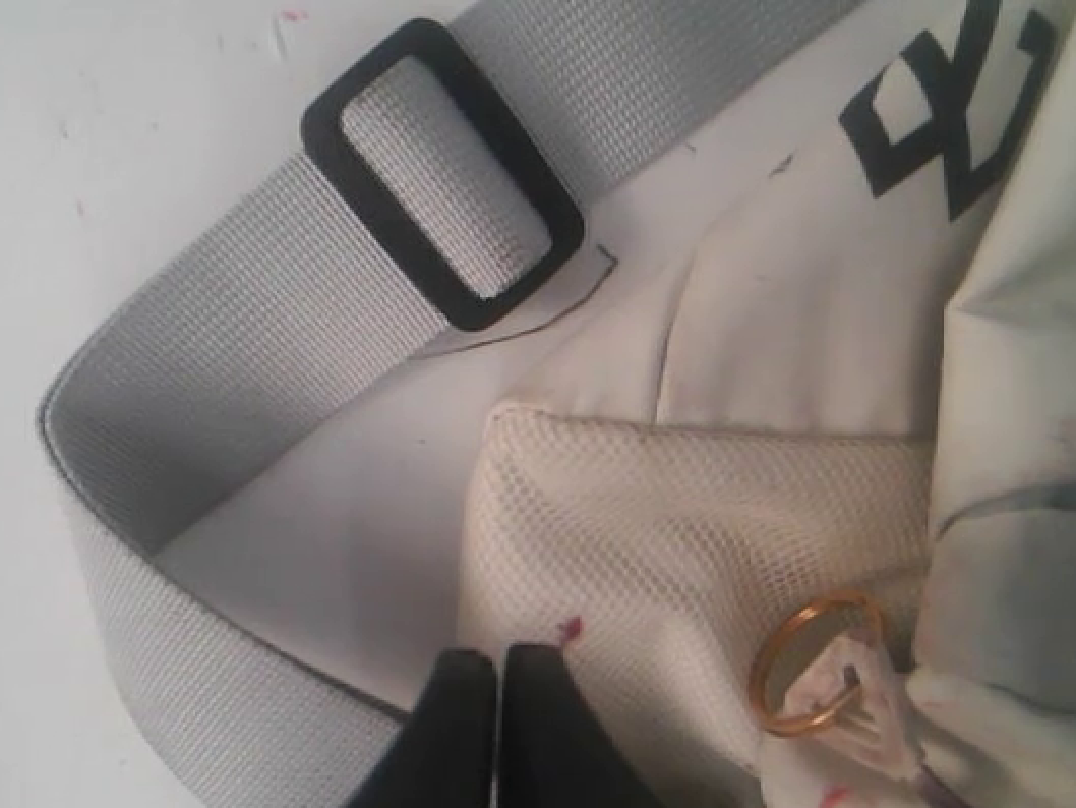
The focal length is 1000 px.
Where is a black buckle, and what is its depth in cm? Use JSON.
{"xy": [426, 41], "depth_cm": 13.3}
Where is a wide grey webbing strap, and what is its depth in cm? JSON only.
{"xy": [285, 310], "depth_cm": 15.6}
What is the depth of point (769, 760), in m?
0.174
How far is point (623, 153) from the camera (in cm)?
16.8
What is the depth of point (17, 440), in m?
0.177
